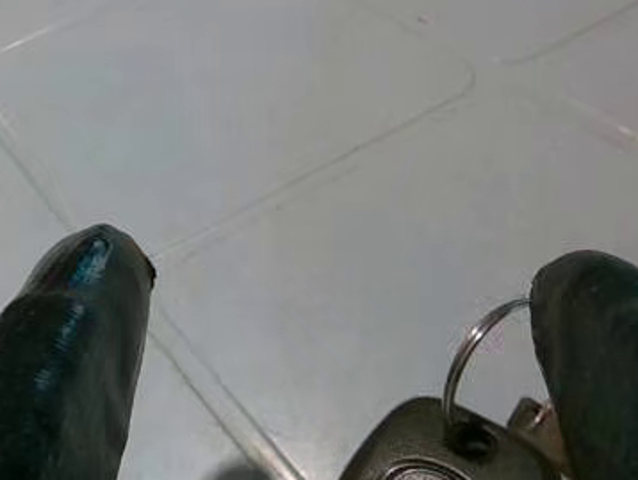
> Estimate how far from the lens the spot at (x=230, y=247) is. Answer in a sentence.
Measured from the camera, the spot at (x=230, y=247) is 0.167 m away.
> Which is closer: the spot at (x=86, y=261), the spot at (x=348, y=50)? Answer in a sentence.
Between the spot at (x=86, y=261) and the spot at (x=348, y=50), the one closer to the camera is the spot at (x=86, y=261).
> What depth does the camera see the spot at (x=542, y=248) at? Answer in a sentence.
The spot at (x=542, y=248) appears at a camera distance of 0.156 m.
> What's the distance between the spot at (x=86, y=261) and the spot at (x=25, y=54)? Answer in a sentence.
The actual distance between the spot at (x=86, y=261) and the spot at (x=25, y=54) is close to 0.168 m.
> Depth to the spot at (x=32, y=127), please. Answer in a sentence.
Looking through the camera, the spot at (x=32, y=127) is about 0.204 m away.
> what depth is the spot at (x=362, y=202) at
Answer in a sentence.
The spot at (x=362, y=202) lies at roughly 0.170 m from the camera.
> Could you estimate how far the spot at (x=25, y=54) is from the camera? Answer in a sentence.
The camera's distance to the spot at (x=25, y=54) comes out to 0.227 m.
